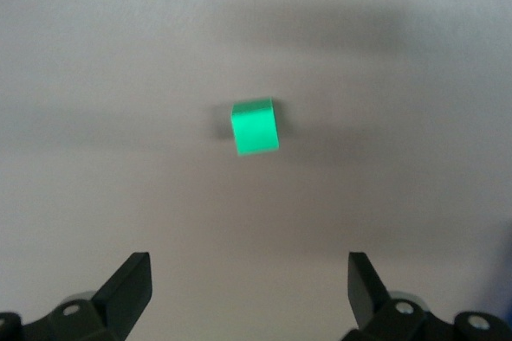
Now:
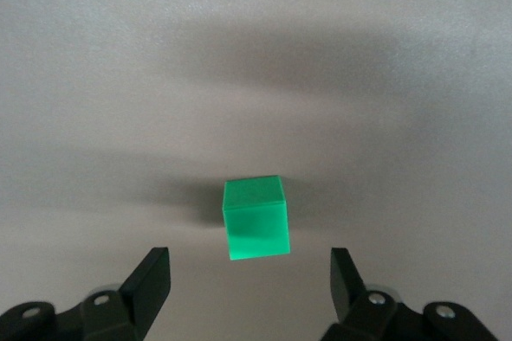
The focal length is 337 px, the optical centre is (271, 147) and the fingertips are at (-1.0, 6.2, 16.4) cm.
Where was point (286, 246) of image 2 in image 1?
[275, 141]
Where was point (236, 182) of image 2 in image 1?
[244, 103]
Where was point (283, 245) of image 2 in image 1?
[273, 141]
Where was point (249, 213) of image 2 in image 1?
[249, 118]
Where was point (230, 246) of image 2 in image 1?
[237, 143]
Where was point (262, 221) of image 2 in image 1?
[257, 124]
